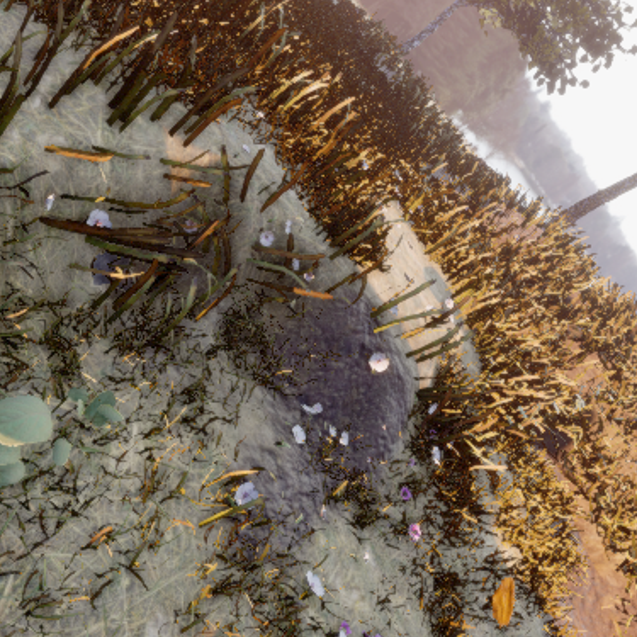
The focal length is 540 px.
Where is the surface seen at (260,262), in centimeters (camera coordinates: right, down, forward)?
(-74, -70, 685)

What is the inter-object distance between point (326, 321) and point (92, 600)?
474 cm

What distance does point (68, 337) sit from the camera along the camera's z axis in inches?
188

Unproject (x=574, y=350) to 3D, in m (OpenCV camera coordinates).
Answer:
(7.39, 0.95, 15.94)

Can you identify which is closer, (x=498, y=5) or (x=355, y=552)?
(x=355, y=552)

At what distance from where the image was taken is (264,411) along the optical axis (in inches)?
263

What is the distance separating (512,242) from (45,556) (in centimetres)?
1679

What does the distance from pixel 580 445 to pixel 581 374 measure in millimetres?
2086

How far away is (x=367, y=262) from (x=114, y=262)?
3.99 meters

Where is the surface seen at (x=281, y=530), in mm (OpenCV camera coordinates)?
(-407, 2277, 5773)

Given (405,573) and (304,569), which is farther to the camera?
(405,573)

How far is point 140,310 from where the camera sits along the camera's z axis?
6.03 m

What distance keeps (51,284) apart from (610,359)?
1657 centimetres

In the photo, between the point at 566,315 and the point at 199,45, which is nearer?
the point at 199,45

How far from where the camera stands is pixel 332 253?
8103 millimetres

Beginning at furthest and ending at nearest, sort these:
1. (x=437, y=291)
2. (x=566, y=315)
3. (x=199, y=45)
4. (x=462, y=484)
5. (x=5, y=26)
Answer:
(x=566, y=315) → (x=437, y=291) → (x=462, y=484) → (x=199, y=45) → (x=5, y=26)

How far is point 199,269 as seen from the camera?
6764 millimetres

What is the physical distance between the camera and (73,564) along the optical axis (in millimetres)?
3935

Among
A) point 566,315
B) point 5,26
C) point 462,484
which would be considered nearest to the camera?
point 5,26

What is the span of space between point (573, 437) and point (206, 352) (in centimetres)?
1200

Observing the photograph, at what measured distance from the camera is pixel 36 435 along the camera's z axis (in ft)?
8.84

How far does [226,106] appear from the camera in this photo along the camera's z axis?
19.7 ft

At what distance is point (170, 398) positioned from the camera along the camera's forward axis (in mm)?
5572
